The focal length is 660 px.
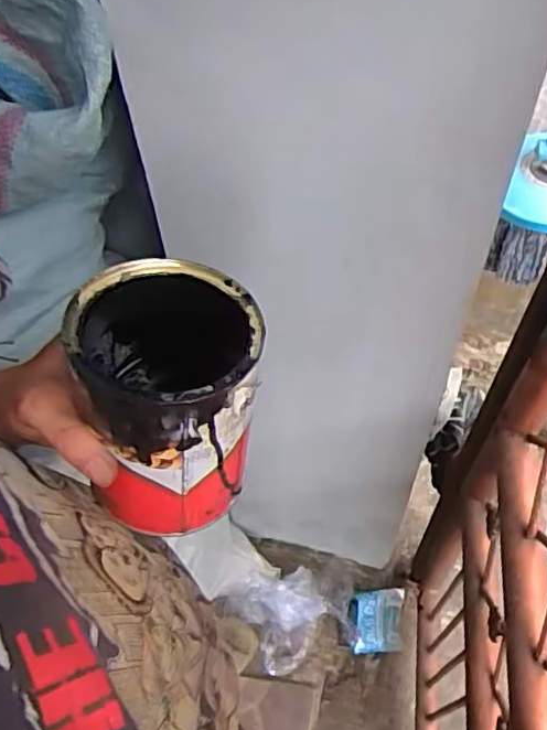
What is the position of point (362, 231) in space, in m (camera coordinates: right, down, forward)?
(0.089, -0.133, 0.664)

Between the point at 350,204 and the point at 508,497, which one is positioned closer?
the point at 350,204

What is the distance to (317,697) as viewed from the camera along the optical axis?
1.26m

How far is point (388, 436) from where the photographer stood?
0.93 meters

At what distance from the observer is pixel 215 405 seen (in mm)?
323

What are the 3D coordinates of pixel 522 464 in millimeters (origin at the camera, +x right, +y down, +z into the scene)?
(276, 111, 719)

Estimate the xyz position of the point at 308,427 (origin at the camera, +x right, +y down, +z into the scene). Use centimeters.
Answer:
(5.2, 9.3, 98.3)

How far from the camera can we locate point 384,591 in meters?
1.38

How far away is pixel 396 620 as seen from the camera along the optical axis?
4.302 feet

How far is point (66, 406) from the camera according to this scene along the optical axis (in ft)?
1.19

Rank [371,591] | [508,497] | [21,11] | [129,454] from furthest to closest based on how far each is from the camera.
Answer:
1. [371,591]
2. [508,497]
3. [21,11]
4. [129,454]

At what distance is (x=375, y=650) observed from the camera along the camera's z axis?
1299 millimetres

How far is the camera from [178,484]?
1.196 ft

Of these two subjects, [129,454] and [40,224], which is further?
[40,224]

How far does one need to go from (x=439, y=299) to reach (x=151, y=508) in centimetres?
41.3

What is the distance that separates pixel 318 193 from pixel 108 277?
1.116ft

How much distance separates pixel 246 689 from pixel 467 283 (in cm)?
97.9

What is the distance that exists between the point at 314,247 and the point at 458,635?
84.8 cm

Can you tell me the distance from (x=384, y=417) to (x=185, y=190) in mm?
404

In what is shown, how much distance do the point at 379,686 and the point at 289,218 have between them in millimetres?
1034

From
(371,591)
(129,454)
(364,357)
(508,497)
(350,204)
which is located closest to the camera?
(129,454)

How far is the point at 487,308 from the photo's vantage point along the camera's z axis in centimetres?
171.7

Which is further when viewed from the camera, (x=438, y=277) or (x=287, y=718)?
(x=287, y=718)
